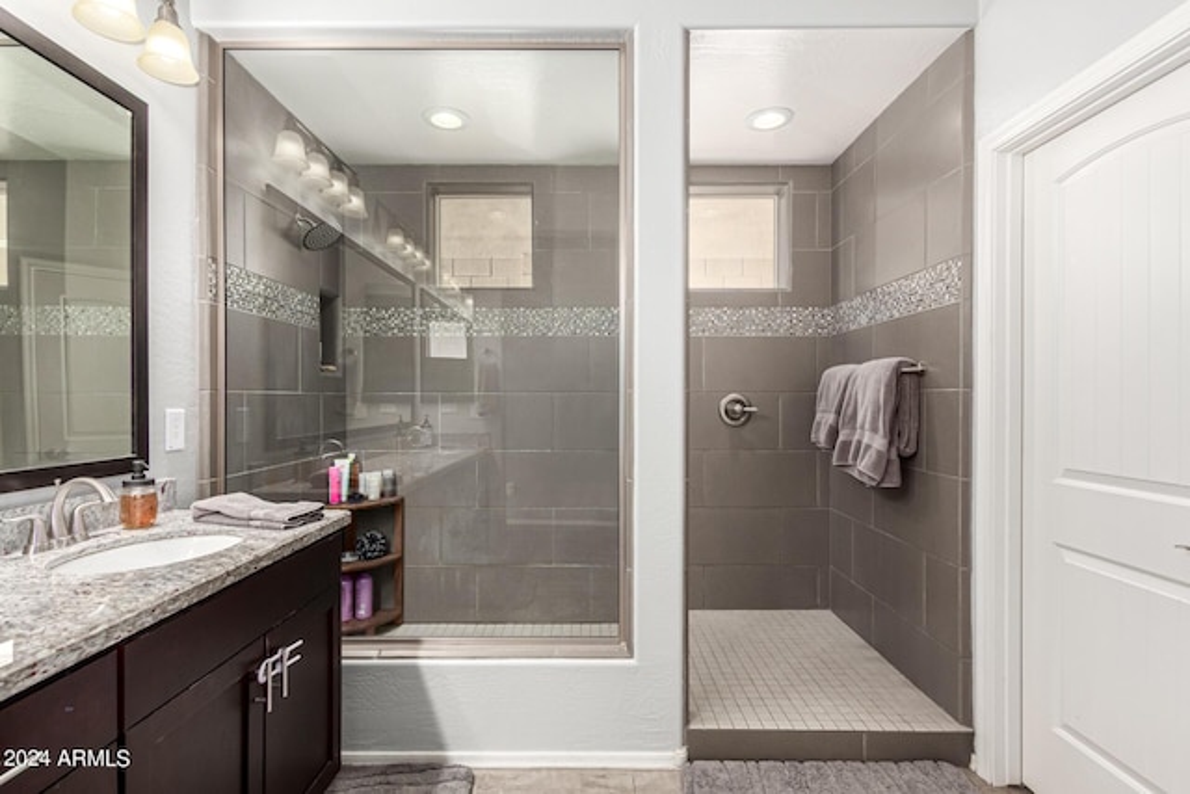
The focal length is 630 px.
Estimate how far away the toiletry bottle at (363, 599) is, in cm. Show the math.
Edge pixels: (364, 573), (364, 619)
Physical size ≈ 16.5 cm
Size in pixels = 619 − 573 = 46 px
Depth = focal length × physical size ÷ size in pixels = 630 × 16.5 ÷ 46 = 226.0 cm
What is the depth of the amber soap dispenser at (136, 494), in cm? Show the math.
Edge pixels: (137, 458), (136, 529)
Physical size ≈ 17.7 cm
Size in pixels = √((137 − 136)² + (529 − 458)²) = 71 px
Depth = focal length × physical size ÷ size in pixels = 630 × 17.7 ÷ 71 = 157.1 cm
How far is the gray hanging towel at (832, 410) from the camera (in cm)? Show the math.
Edge pixels: (842, 364), (816, 447)
Physical size ≈ 39.4 cm
Size in pixels = √((842 − 816)² + (447 − 364)²) = 87 px
Depth = focal length × physical size ÷ size in pixels = 630 × 39.4 ÷ 87 = 285.3 cm
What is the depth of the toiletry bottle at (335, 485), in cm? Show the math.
Edge pixels: (334, 465), (335, 504)
Physical size ≈ 14.4 cm
Size in pixels = √((335 − 334)² + (504 − 465)²) = 39 px
Depth = focal length × physical size ÷ size in pixels = 630 × 14.4 ÷ 39 = 232.6 cm
